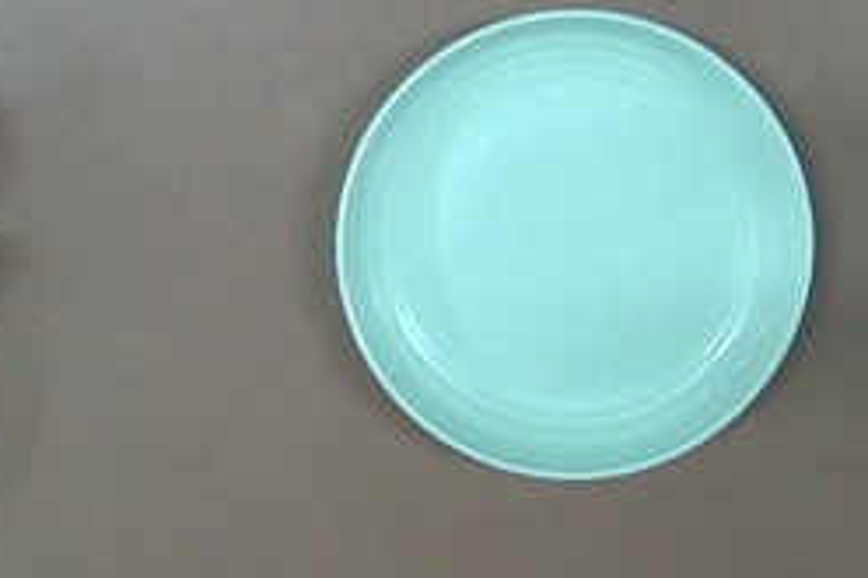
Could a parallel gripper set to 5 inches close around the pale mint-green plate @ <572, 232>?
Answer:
no
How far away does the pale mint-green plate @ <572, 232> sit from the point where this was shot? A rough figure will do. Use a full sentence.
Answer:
The pale mint-green plate @ <572, 232> has a depth from the camera of 59 centimetres.
